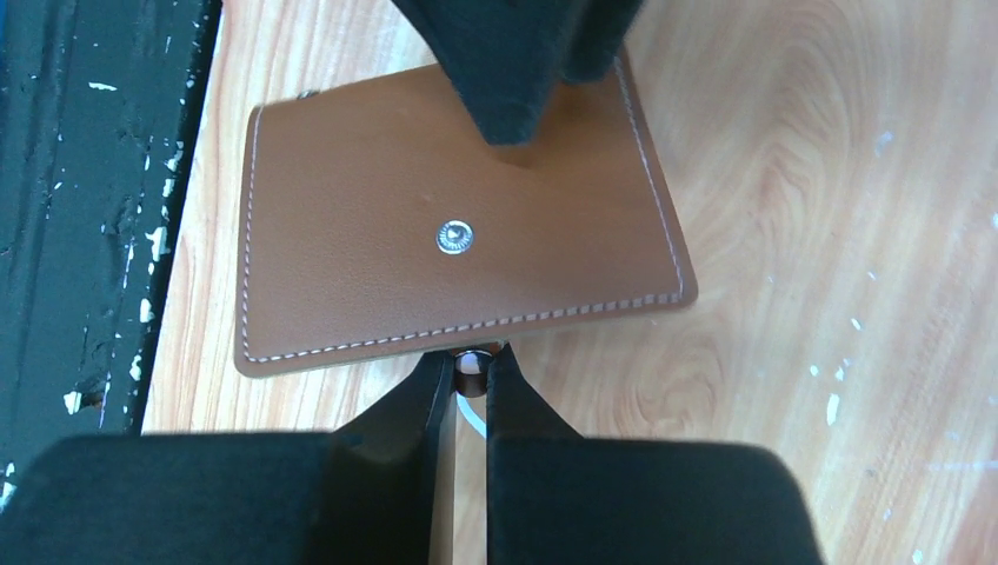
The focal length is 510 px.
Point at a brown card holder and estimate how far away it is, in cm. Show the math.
Location: (372, 165)
Edges: (240, 242), (660, 167)
Span in the image = sqrt((660 - 240)^2 + (242 - 167)^2) = 427 px
Real span: about 10.1 cm
Distance = focal length * real span / span in the image = 510 * 10.1 / 427 = 12.1 cm
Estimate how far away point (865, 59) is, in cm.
14.1
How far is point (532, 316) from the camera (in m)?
0.108
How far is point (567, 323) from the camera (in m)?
0.108
